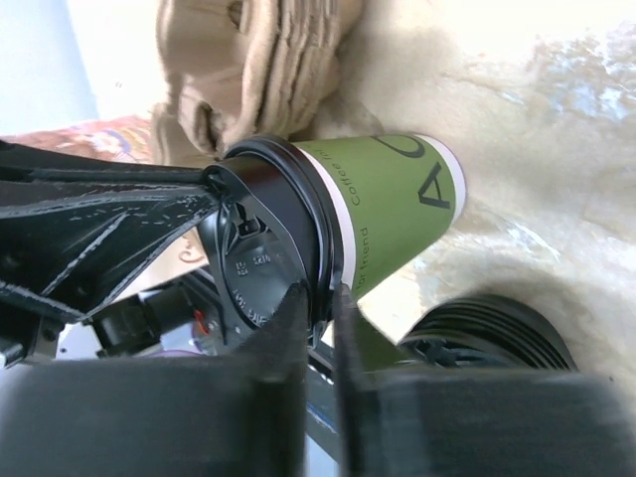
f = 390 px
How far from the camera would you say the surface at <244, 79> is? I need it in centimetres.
The camera is 18.4 centimetres from the surface at <244, 79>.
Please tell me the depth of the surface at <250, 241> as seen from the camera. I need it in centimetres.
That's 16.0 centimetres.
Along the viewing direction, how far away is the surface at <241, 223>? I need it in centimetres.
It's roughly 16.2 centimetres from the lens.
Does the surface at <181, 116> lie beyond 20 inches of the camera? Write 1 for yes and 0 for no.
0
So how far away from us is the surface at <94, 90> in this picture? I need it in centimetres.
Depth: 64.5 centimetres.
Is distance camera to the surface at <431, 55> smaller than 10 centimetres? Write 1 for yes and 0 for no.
0
